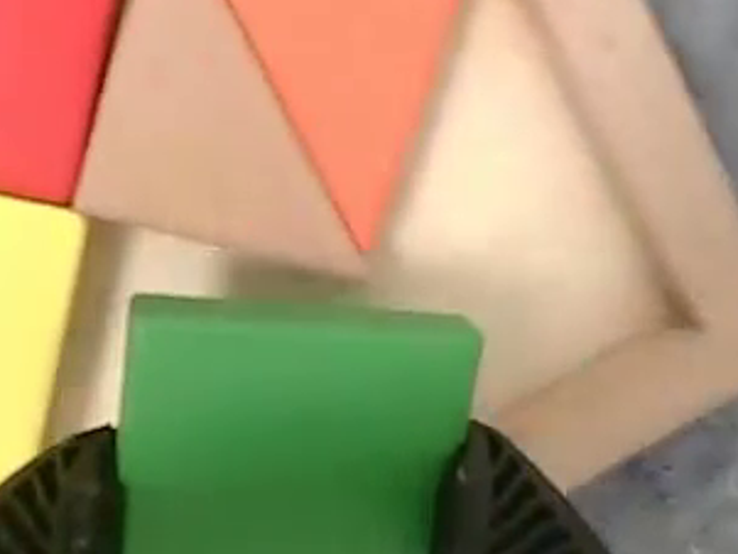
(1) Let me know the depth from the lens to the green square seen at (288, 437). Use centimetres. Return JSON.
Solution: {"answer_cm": 10.9}
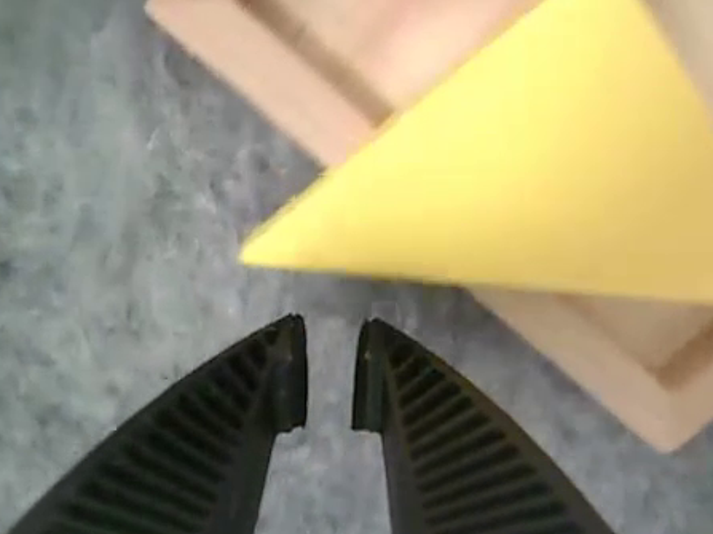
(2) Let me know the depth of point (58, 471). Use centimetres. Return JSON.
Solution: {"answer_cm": 14.7}
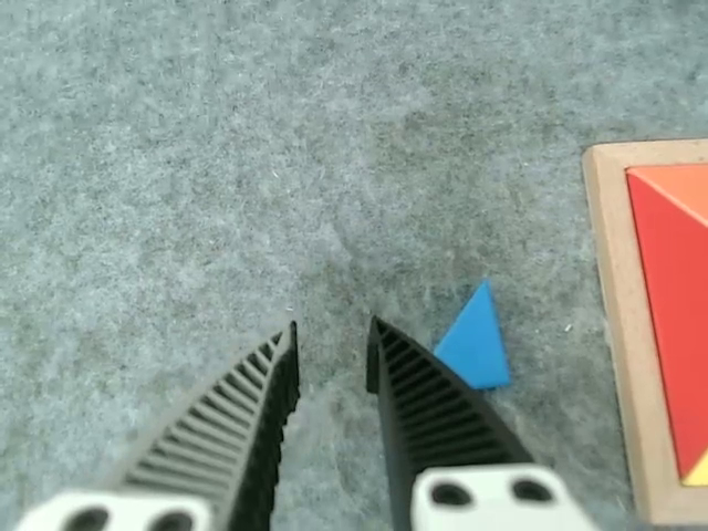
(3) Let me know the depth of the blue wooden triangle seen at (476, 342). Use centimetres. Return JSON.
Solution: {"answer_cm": 16.3}
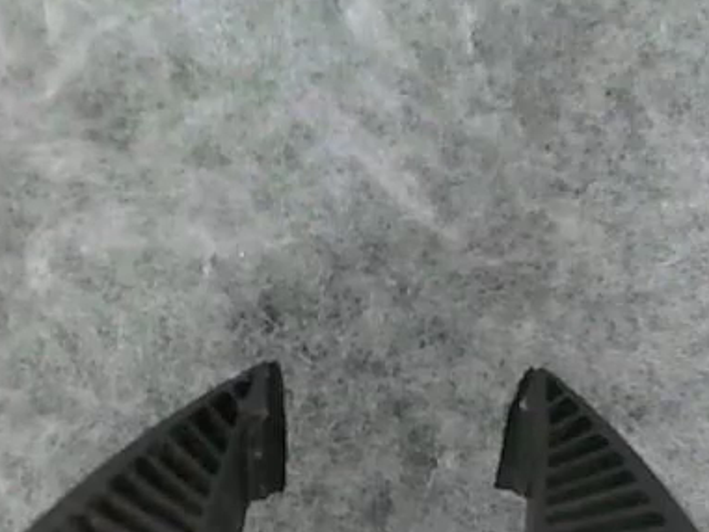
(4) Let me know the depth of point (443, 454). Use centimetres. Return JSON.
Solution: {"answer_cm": 13.9}
